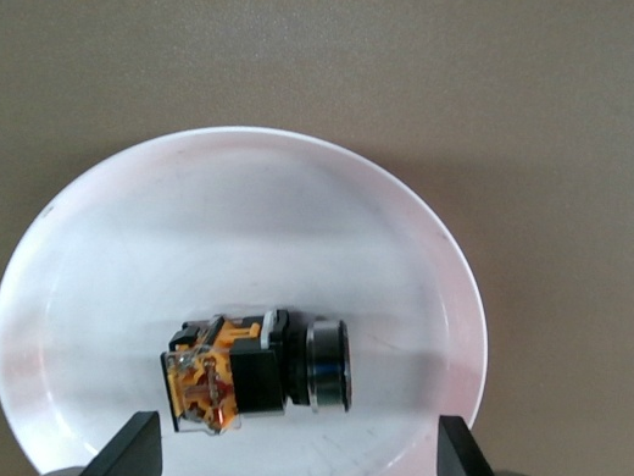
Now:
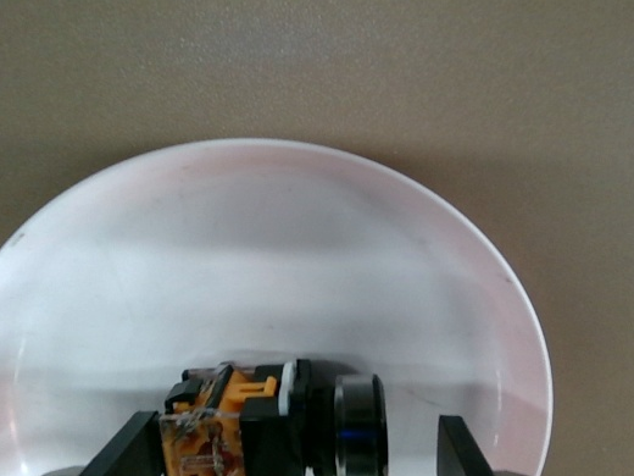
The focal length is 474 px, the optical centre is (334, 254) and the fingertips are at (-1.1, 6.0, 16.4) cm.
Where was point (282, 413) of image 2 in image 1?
[264, 347]
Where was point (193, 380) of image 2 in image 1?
[191, 327]
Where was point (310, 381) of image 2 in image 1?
[287, 325]
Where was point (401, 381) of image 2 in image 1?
[364, 328]
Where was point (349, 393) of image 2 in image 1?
[318, 335]
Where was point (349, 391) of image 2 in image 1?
[318, 333]
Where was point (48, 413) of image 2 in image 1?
[71, 360]
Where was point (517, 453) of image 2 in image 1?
[459, 387]
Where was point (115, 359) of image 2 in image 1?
[126, 314]
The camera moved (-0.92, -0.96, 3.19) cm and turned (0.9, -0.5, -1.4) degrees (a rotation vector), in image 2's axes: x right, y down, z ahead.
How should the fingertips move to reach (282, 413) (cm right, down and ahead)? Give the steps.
Same point in image 1: (264, 347)
Lens distortion: small
Corrected for the turn = (264, 347) rotated by (-0.9, 0.5, 1.4) degrees = (266, 353)
Shift in y = 353 - 413 = -60 px
Pixels from centre = 353 - 254 = 99 px
Depth = (focal length · move down - pixels from centre · move ahead) / shift = (474 · (-0.96) - 99 · 3.19) / (-60) = (-455.04 - 315.81) / (-60) = -770.85 / (-60) = 12.8 cm
Right of the camera = (x - centre x) · depth / focal length = (282 - 334) · 12.8 / 474 = -1.4 cm
Down from the camera = (y - centre y) · depth / focal length = (413 - 254) · 12.8 / 474 = 4.3 cm
From the fingertips = (right, down, depth) - fingertips = (-1.4, 4.3, 12.8) - (-1.1, 6.0, 16.4) = (-0.3, -1.7, -3.6) cm
Between the fingers? no
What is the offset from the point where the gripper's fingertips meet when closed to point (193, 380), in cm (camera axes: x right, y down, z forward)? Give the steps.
Same point in image 1: (191, 327)
Lens distortion: small
Corrected for the turn = (191, 327) rotated by (-0.9, 0.5, 1.4) degrees = (193, 331)
Shift in y = 331 - 380 = -49 px
Pixels from centre = 331 - 254 = 77 px
Depth = (focal length · move down - pixels from centre · move ahead) / shift = (474 · (-0.96) - 77 · 3.19) / (-49) = (-455.04 - 245.63) / (-49) = -700.67 / (-49) = 14.3 cm
Right of the camera = (x - centre x) · depth / focal length = (193 - 334) · 14.3 / 474 = -4.3 cm
Down from the camera = (y - centre y) · depth / focal length = (380 - 254) · 14.3 / 474 = 3.8 cm
From the fingertips = (right, down, depth) - fingertips = (-4.3, 3.8, 14.3) - (-1.1, 6.0, 16.4) = (-3.2, -2.2, -2.1) cm
Between the fingers? no
